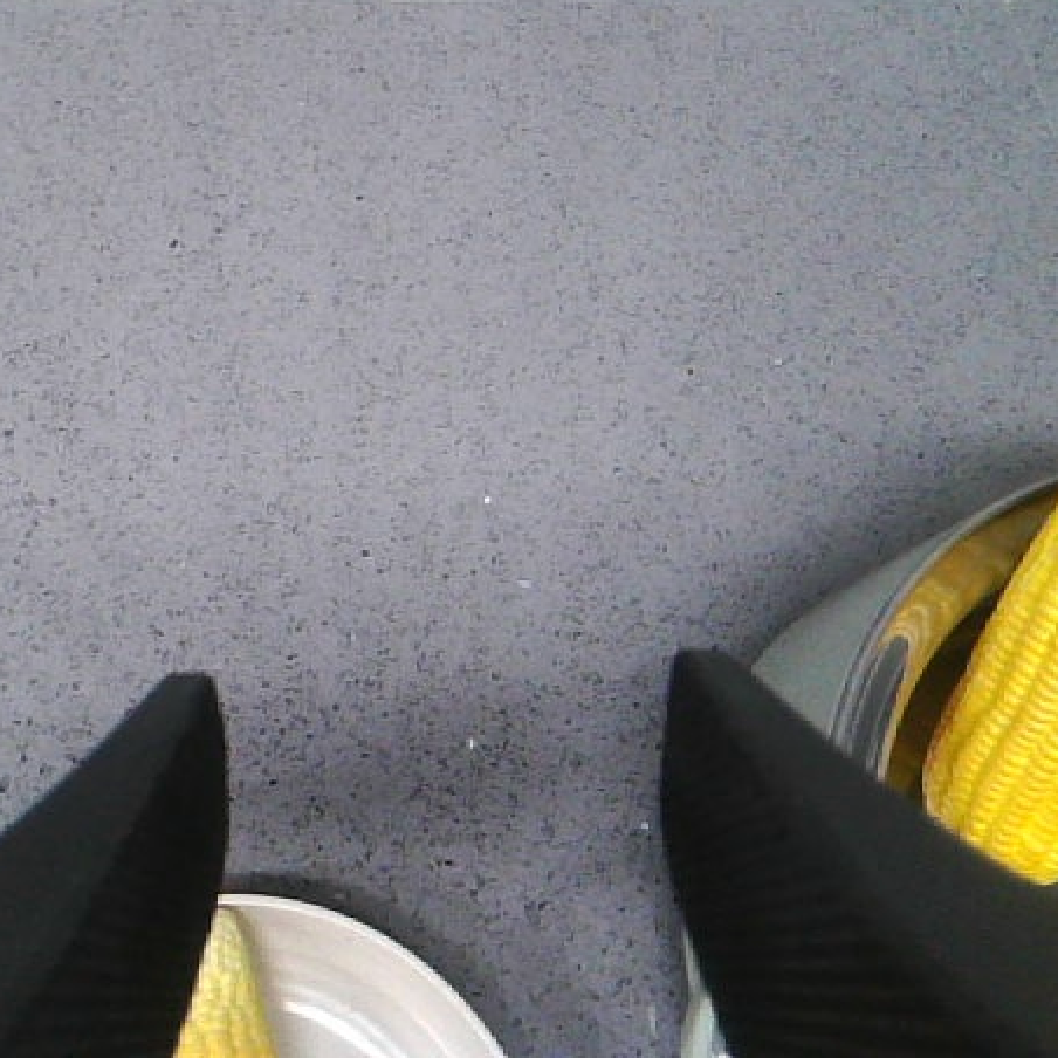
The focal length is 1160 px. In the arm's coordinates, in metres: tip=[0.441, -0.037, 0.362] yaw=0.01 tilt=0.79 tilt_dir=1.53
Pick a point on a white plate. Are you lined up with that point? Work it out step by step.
White plate: at (349, 993)
Spot straight below the gripper: (363, 884)
Gap right in the picture: about -0.003 m
Gap up in the picture: about -0.032 m
Picture right, in the arm's axes = (cos(yaw), sin(yaw)) = (cos(0.01), sin(0.01)) = (1.000, 0.010)
Picture up, in the arm's axes = (-sin(yaw), cos(yaw)) = (-0.010, 1.000)
Move = gap right * picture right + gap up * picture up = -0.003 * (1.000, 0.010) + (-0.032) * (-0.010, 1.000) = (-0.003, -0.032) m
New position = tip + move = (0.441, -0.037) + (-0.003, -0.032) = (0.438, -0.069) m
Length of the move = sqrt((-0.003)^2 + (-0.032)^2) = 0.032 m
Lined up (within 0.02 m)? 0.032 >= 0.02, so no
